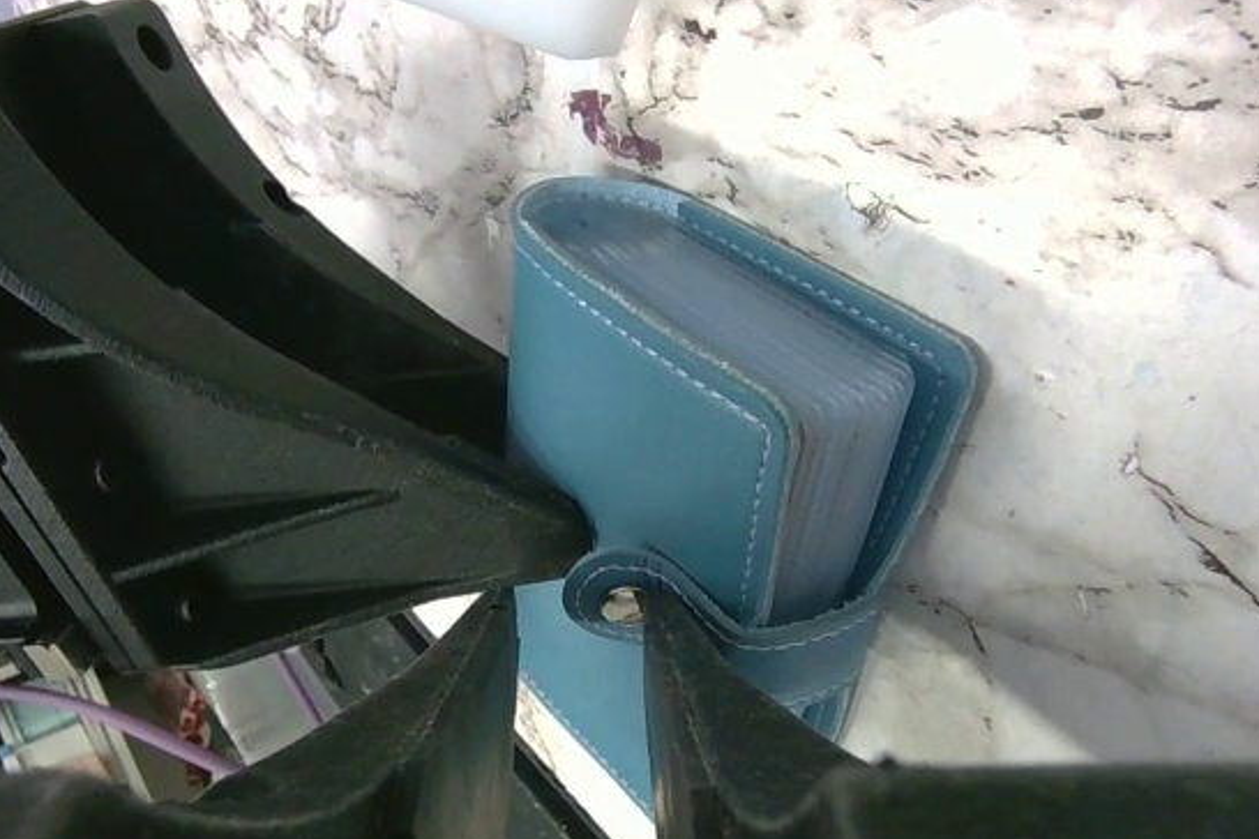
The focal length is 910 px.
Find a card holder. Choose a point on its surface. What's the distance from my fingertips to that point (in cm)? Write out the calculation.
Where the fingertips would meet: at (580, 609), depth ≈ 14.9 cm
Card holder: at (672, 439), depth ≈ 12.9 cm
Forward = object depth - fingertip depth = 12.9 - 14.9 = -2.0 cm
Right of the fingertips ≈ 1.4 cm
Down from the fingertips ≈ -2.7 cm
Total distance = sqrt(forward^2 + right^2 + down^2) = sqrt((-2.0)^2 + 1.4^2 + (-2.7)^2) = 3.6 cm
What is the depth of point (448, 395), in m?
0.18
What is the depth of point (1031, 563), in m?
0.13
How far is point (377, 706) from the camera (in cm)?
9.5
